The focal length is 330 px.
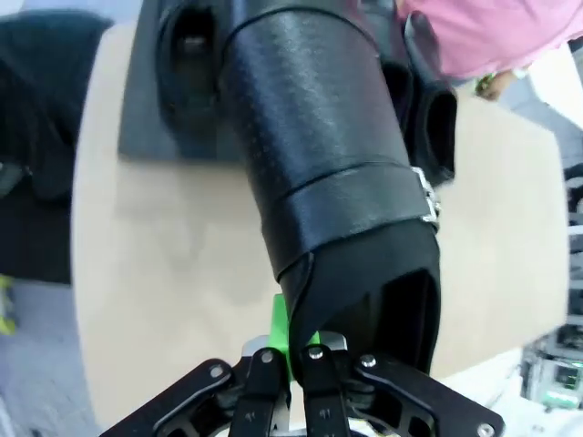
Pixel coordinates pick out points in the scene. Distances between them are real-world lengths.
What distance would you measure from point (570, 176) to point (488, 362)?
2.575 meters

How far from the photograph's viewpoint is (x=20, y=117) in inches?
21.99

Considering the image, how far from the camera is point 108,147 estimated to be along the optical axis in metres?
0.387

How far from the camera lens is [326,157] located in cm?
10.8

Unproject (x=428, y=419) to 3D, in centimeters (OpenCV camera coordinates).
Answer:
(3.7, 5.3, 7.4)

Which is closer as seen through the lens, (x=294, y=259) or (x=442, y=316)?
(x=294, y=259)

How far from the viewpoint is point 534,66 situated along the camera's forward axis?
2.631 ft

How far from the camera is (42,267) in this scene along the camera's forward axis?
0.745 m

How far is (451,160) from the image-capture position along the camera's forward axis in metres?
0.376

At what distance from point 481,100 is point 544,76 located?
523 mm

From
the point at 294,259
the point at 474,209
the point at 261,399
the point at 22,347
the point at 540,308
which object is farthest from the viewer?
the point at 22,347

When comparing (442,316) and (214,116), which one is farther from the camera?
(442,316)

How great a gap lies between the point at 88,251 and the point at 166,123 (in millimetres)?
195

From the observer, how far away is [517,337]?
64.7 cm

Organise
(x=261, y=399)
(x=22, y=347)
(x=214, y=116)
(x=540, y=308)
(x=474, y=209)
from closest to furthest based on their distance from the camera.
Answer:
(x=261, y=399)
(x=214, y=116)
(x=474, y=209)
(x=540, y=308)
(x=22, y=347)

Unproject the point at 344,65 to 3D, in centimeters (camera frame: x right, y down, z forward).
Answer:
(2.0, -6.1, 11.5)

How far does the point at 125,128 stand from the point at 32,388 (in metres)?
1.401

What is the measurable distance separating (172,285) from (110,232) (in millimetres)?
108

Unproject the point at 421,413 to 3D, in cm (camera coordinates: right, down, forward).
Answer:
(3.5, 5.2, 7.6)

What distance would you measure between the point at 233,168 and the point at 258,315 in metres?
0.205

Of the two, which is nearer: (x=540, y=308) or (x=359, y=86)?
(x=359, y=86)

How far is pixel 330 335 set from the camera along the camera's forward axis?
0.402 feet

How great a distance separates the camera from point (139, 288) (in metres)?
0.395
